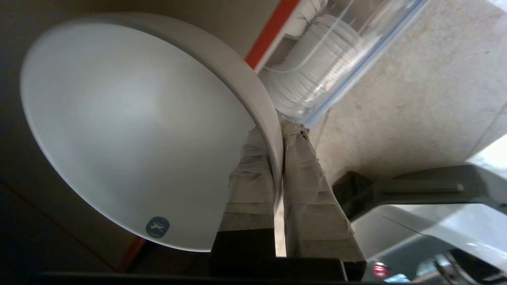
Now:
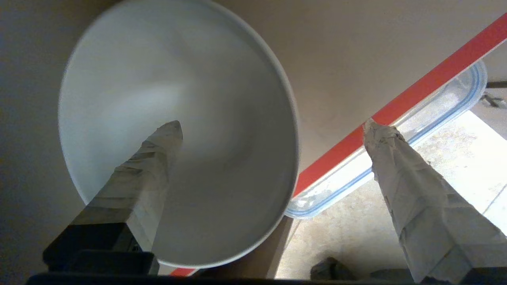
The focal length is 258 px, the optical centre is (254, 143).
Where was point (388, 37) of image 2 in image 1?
out of view
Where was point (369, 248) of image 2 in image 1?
[388, 157]
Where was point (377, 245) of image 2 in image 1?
[396, 152]
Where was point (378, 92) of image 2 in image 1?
out of view
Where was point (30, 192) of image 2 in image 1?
hidden
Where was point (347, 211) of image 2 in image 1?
[362, 125]
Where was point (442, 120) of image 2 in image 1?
out of view
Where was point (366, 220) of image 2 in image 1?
[382, 130]
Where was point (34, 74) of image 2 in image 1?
[11, 25]
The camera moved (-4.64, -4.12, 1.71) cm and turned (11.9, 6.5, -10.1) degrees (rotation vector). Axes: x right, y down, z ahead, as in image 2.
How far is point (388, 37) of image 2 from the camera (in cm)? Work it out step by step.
Match in image 1: out of view, so can't triangulate
Depth: about 13.5 cm
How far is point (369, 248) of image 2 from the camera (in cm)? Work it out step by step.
Match in image 1: (388, 157)
Lens distortion: small
Corrected for the turn = (388, 157) rotated by (-11.9, -6.5, 10.1) degrees = (348, 231)
Parallax in x = 348 - 369 = -21 px
Pixels from centre = 348 - 254 = 94 px
Depth = (focal length * move right - pixels from centre * move ahead) / parallax = (258 * (-4.64) - 94 * 1.71) / (-21) = (-1197.12 - 160.74) / (-21) = -1357.86 / (-21) = 64.7 cm
